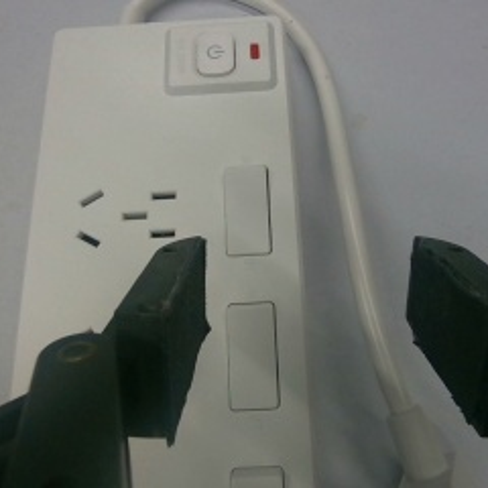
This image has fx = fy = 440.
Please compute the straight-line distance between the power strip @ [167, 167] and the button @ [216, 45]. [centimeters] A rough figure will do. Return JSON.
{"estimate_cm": 5}

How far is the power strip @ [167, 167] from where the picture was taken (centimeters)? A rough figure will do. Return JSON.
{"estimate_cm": 14}

